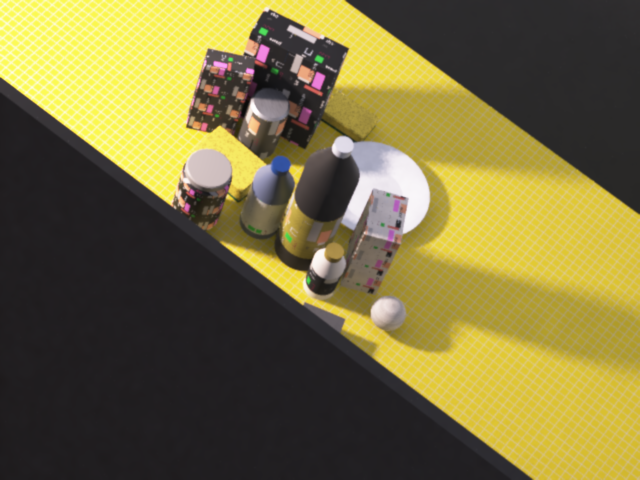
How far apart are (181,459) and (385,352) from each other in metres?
0.42

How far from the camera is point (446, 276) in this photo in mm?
3621

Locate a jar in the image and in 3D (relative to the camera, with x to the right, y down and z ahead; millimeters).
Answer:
[203,187], at (-184, -83, 3444)

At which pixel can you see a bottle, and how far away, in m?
(267, 199), 3.477 m

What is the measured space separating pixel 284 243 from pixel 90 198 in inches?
24.92

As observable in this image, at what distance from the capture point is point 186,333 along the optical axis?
3.03m

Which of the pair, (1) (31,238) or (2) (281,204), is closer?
(1) (31,238)

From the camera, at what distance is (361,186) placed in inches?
144.56

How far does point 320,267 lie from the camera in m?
3.48

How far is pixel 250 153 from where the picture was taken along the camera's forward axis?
3.62 m

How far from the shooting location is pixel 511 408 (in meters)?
3.52

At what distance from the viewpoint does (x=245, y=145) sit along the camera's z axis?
11.927ft

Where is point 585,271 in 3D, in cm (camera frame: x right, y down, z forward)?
(44.9, 5.3, 369.0)

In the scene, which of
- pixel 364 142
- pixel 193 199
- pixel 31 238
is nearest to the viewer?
pixel 31 238

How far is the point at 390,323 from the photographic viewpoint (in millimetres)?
3501

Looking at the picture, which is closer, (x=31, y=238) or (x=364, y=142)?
(x=31, y=238)

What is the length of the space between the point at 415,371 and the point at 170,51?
0.71 meters

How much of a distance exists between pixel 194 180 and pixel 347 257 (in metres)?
0.30

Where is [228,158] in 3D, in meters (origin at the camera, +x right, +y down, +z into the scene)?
(-0.151, -0.135, 3.602)
